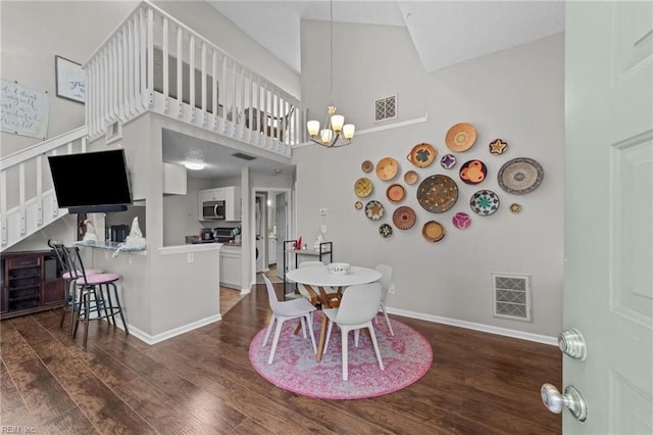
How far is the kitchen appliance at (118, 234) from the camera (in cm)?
413.3
